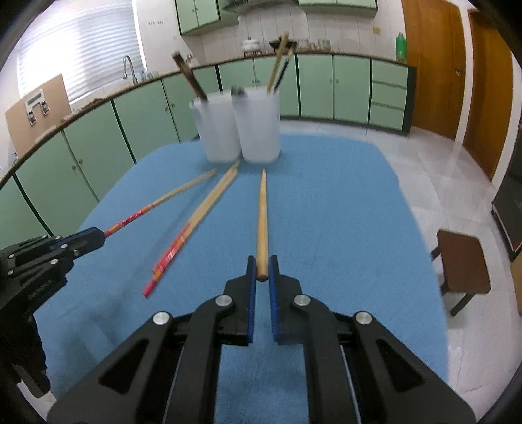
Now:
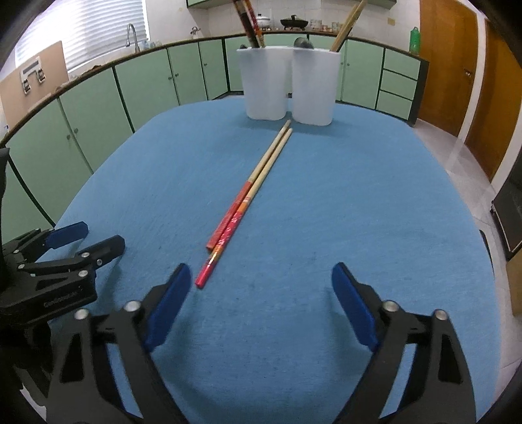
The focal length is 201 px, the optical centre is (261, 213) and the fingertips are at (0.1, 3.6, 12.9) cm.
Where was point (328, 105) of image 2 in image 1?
[273, 143]
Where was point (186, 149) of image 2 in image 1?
[157, 193]
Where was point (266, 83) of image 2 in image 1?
[217, 131]
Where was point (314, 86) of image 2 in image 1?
[256, 130]
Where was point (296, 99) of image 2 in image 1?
[243, 142]
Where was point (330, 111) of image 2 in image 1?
[276, 148]
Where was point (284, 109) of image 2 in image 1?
[237, 150]
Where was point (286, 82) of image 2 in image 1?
[234, 128]
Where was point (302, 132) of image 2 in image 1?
[246, 174]
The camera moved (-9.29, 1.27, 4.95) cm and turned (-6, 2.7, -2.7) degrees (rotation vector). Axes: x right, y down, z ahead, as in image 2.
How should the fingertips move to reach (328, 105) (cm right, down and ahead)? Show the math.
Match in image 1: (273, 143)
Lens distortion: too large to triangulate
Depth: about 25.6 cm
Right of the camera: about 10.0 cm
Down from the camera: about -16.1 cm
Offset = (right, down, depth) - fingertips = (10.0, -16.1, 25.6) - (0.1, 3.6, 12.9) = (9.9, -19.7, 12.7) cm
Would the fingertips close on that exact spot? no
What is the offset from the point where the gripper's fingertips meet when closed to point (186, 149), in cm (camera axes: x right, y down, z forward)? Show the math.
Match in image 1: (157, 193)
Lens distortion: too large to triangulate
Depth: about 25.6 cm
Right of the camera: about -10.5 cm
Down from the camera: about -8.9 cm
Offset = (right, down, depth) - fingertips = (-10.5, -8.9, 25.6) - (0.1, 3.6, 12.9) = (-10.6, -12.5, 12.7) cm
Would the fingertips close on that exact spot? no
